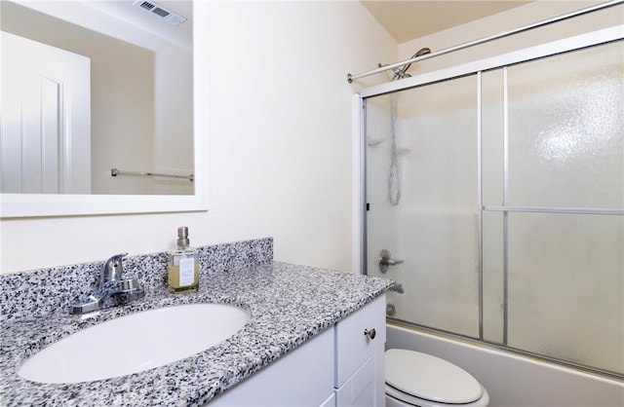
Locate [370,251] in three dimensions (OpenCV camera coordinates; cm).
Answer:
(36, 29, 188)

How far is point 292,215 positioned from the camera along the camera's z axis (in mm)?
1337

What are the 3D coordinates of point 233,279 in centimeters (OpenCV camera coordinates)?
(-23, 22, 89)

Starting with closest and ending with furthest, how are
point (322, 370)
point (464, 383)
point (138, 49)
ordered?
point (322, 370) < point (138, 49) < point (464, 383)

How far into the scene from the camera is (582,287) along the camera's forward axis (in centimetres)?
146

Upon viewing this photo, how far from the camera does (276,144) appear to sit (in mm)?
1257

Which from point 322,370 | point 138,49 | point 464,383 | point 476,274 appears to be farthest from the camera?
point 476,274

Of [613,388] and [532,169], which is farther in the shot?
[532,169]

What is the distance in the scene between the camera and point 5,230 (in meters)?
0.61

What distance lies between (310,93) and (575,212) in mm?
1335

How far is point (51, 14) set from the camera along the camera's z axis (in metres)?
0.72

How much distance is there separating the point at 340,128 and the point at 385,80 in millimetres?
825

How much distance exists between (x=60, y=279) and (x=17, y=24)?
0.56m

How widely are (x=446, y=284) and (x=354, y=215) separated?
0.65 meters

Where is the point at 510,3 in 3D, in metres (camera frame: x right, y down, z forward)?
(1.25, -1.26, 1.95)

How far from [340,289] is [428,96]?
1.38 metres

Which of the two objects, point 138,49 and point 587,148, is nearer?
point 138,49

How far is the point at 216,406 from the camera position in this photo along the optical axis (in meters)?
0.42

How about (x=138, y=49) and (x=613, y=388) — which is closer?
(x=138, y=49)

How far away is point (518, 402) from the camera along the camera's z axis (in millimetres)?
1353

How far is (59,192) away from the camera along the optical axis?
0.70 m

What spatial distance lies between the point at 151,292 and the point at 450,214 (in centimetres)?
154

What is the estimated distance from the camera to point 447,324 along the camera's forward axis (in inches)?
66.0
